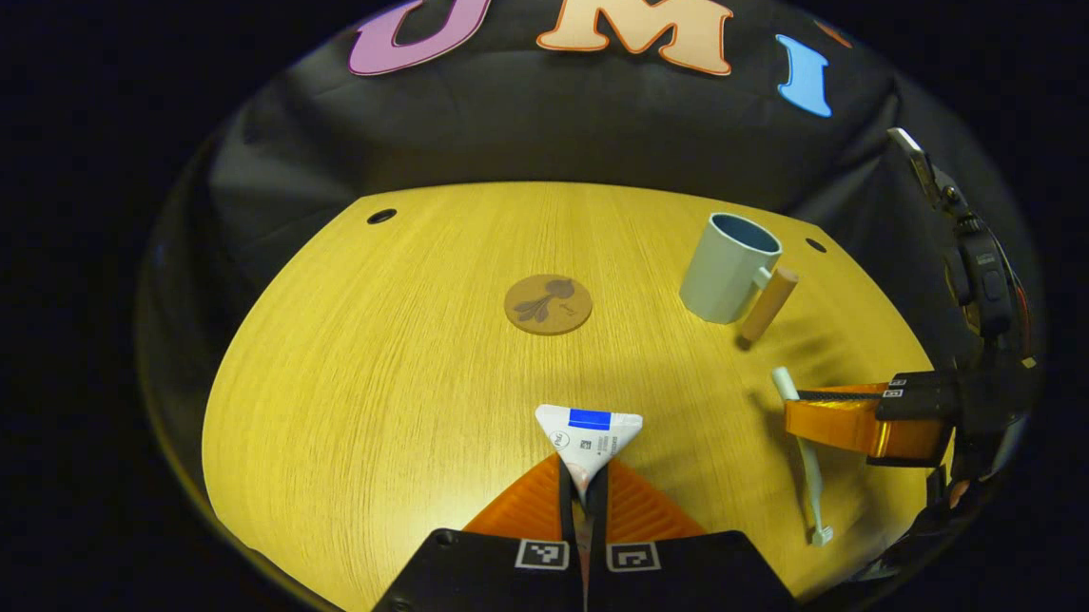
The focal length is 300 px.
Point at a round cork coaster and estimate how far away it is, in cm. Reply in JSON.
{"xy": [549, 303], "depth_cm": 29.8}
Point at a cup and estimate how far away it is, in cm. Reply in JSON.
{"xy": [730, 272], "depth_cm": 25.0}
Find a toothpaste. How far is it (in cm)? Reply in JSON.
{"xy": [587, 433], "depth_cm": 13.0}
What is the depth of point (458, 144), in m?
0.409
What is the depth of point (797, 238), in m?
0.499
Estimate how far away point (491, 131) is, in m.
0.399
